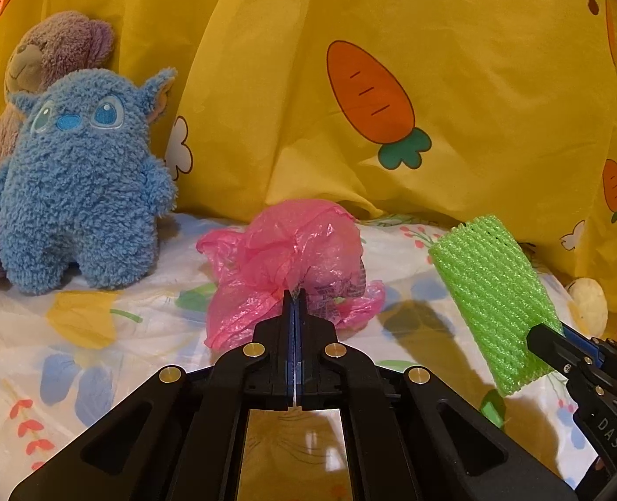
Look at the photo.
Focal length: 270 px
Need depth of the spot at 301,446 from the camera. Give it in metres.
Maybe 0.129 m.
Camera-to-spot at 353,256 range, in metres?
Maybe 0.140 m.
Estimate the camera's range to the spot at 467,142. Give it in metres.
Estimated at 0.249 m.
Give me the range from the camera to the spot at 234,356. Give it in metres.
The depth is 0.076 m.
From this vantage point, how far off is the spot at 141,59, in metres?
It's 0.180 m away.
How far into the scene is the spot at 363,32, counting from the camera, in metres?
Close to 0.202 m.
How far is the spot at 136,200 from where the picture was taken, in metres?
Depth: 0.183 m.
Now find how far the spot at 353,256 is from the spot at 234,356. Give it in metres.
That's roughly 0.084 m.
